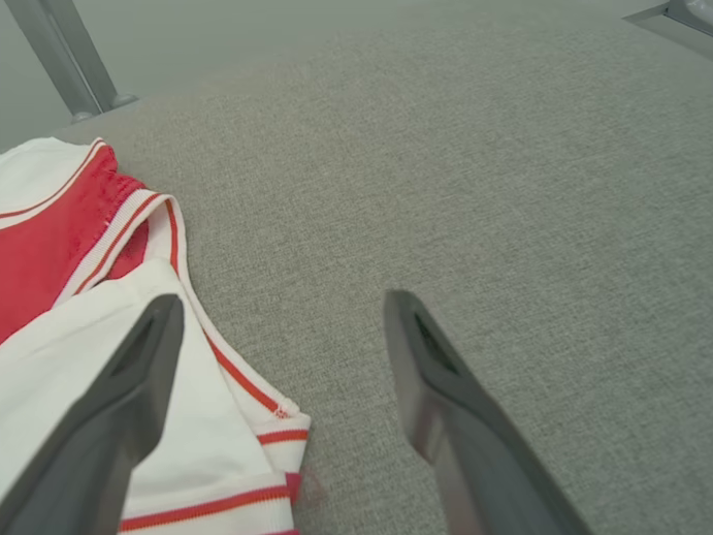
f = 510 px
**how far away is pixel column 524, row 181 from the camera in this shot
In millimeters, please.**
255 millimeters

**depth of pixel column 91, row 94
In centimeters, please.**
63 centimeters

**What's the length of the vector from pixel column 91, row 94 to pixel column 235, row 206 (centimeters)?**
52 centimeters

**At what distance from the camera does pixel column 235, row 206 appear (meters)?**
0.26 meters

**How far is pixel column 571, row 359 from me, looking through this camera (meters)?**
0.19 meters

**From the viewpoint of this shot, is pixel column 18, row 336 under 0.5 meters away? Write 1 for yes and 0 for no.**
1

